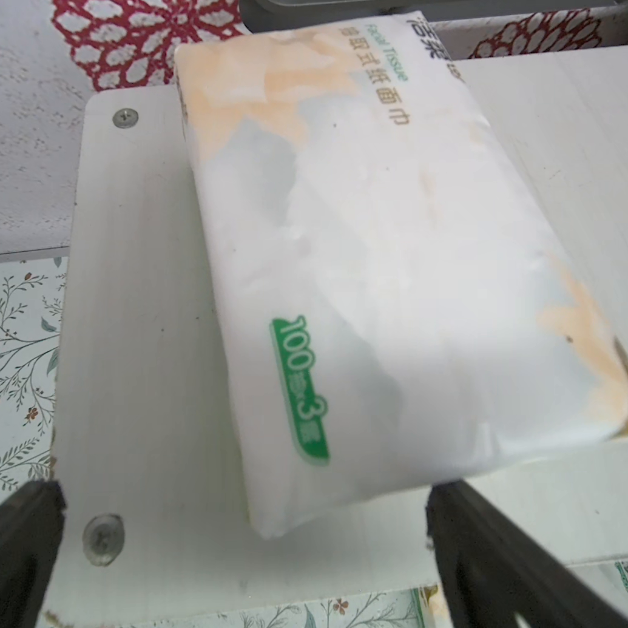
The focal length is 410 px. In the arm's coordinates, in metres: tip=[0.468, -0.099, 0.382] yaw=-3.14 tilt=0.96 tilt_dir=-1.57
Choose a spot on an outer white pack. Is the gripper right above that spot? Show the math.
Outer white pack: at (418, 341)
Going straight down, the gripper lands at: (255, 501)
Offset right in the image: about 0.034 m
Offset up in the image: about 0.027 m
Image right, in the arm's axes = (cos(yaw), sin(yaw)) = (cos(-3.14), sin(-3.14)) = (-1.000, -0.002)
Image up, in the arm's axes = (-sin(yaw), cos(yaw)) = (0.002, -1.000)
Move = offset right * image right + offset up * image up = 0.034 * (-1.000, -0.002) + 0.027 * (0.002, -1.000) = (-0.034, -0.027) m
Goal = tip + move = (0.468, -0.099) + (-0.034, -0.027) = (0.434, -0.126) m
Distance to move = sqrt((-0.034)^2 + (-0.027)^2) = 0.043 m
Lined up (within 0.02 m)? 0.043 >= 0.02, so no
